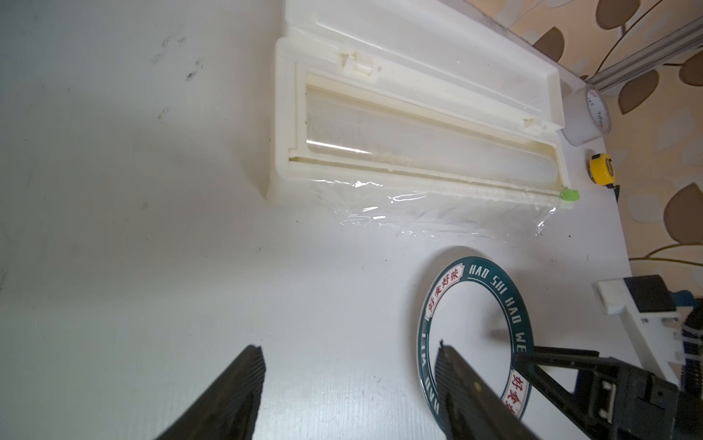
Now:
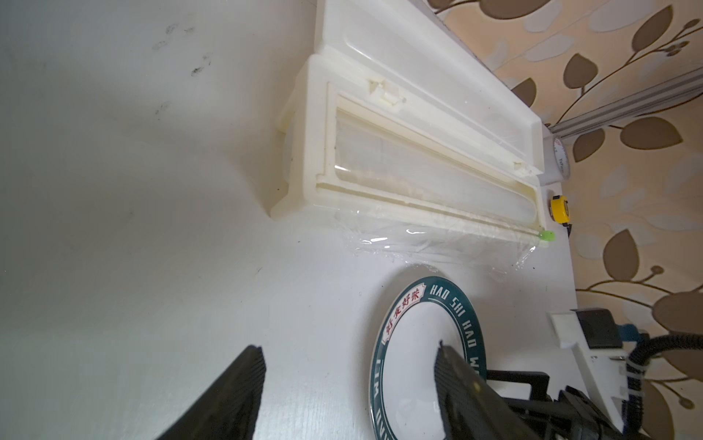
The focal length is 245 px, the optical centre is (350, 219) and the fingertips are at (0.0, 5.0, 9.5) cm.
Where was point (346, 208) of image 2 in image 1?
[321, 178]
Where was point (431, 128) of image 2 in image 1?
[416, 94]
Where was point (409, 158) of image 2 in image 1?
[393, 126]
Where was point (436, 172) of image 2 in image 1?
[426, 138]
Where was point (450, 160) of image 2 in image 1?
[444, 125]
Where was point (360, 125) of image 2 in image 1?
[336, 99]
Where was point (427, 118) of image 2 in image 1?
[410, 84]
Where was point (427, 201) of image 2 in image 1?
[415, 167]
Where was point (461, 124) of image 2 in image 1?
[451, 85]
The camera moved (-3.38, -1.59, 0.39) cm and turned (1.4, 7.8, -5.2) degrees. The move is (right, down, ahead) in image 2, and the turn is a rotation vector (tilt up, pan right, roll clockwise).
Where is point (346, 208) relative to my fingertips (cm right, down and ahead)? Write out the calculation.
In image 1: (321, 178)
Lens distortion: small
Corrected for the turn = (321, 178) rotated by (-1.4, -7.8, 5.2) degrees = (290, 179)
Parallax in x = 290 − 346 = -56 px
Pixels from centre = 290 − 350 = -60 px
Depth = (focal length × move right − pixels from centre × move ahead) / parallax = (245 × (-3.38) − (-60) × 0.39) / (-56) = (-828.1 − (-23.4)) / (-56) = -804.7 / (-56) = 14.4 cm
Right of the camera = (x − centre x) × depth / focal length = (346 − 350) × 14.4 / 245 = -0.2 cm
Down from the camera = (y − centre y) × depth / focal length = (208 − 219) × 14.4 / 245 = -0.6 cm
From the fingertips = (right, down, depth) − fingertips = (-0.2, -0.6, 14.4) − (0.0, 5.0, 9.5) = (-0.2, -5.6, 4.9) cm
Between the fingers? no
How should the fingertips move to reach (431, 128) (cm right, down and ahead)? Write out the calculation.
In image 1: (416, 94)
Lens distortion: small
Corrected for the turn = (416, 94) rotated by (-1.4, -7.8, 5.2) degrees = (391, 110)
Parallax in x = 391 − 431 = -40 px
Pixels from centre = 391 − 350 = 41 px
Depth = (focal length × move right − pixels from centre × move ahead) / parallax = (245 × (-3.38) − 41 × 0.39) / (-40) = (-828.1 − 15.99) / (-40) = -844.09 / (-40) = 21.1 cm
Right of the camera ≈ 6.9 cm
Down from the camera ≈ -7.3 cm
From the fingertips = (right, down, depth) − fingertips = (6.9, -7.3, 21.1) − (0.0, 5.0, 9.5) = (6.9, -12.3, 11.6) cm
Between the fingers? no
